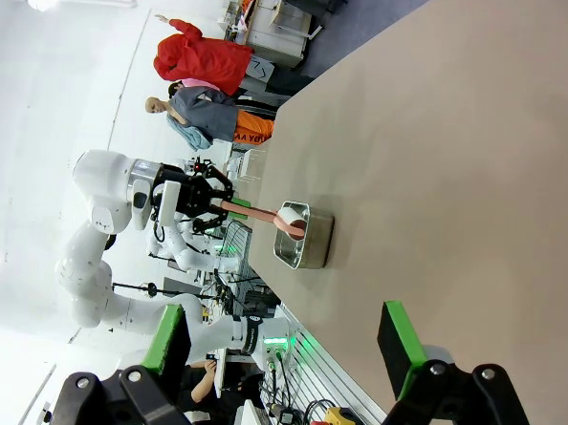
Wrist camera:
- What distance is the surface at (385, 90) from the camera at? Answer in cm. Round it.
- 55 centimetres.
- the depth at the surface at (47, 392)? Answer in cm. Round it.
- 281 centimetres.
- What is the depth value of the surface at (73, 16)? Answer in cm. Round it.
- 356 centimetres.
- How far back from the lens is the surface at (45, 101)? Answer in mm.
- 3590 millimetres.
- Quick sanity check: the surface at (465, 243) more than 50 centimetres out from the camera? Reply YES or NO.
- NO.
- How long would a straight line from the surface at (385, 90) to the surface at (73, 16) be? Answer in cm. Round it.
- 494 centimetres.
